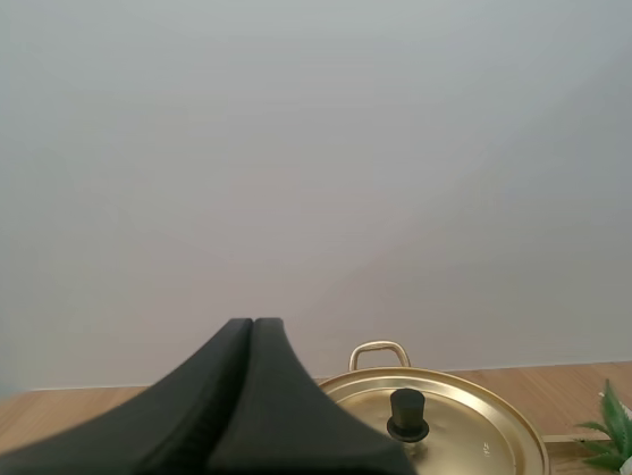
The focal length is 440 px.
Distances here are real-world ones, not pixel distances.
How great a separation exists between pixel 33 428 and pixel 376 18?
529 millimetres

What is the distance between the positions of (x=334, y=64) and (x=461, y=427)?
0.334m

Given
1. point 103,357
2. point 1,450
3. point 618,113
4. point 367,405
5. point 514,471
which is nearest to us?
point 514,471

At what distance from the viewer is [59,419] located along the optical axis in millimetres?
450

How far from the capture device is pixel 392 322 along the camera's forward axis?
500mm

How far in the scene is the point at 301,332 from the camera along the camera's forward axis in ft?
1.643

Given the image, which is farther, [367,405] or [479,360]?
[479,360]

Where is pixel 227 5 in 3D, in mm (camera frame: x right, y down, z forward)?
(-83, -218, 412)

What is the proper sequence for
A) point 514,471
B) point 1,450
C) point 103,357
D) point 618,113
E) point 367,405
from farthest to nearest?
point 103,357 → point 618,113 → point 1,450 → point 367,405 → point 514,471

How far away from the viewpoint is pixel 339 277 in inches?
19.10

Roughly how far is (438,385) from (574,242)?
0.813ft

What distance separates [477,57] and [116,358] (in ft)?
1.659

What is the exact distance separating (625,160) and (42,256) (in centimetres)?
62.7

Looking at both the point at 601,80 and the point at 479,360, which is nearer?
the point at 601,80

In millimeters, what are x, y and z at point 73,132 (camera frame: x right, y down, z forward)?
(-245, -106, 439)

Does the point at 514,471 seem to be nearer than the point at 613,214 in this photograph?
Yes

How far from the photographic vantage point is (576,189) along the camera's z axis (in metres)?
0.465

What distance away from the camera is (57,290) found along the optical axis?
48.2 cm

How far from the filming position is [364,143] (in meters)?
0.449

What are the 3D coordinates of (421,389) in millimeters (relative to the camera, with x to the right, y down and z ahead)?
(85, 122, 354)

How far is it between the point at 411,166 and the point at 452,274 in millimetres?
129

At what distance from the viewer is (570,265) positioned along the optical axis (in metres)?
0.486

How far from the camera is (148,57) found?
422mm
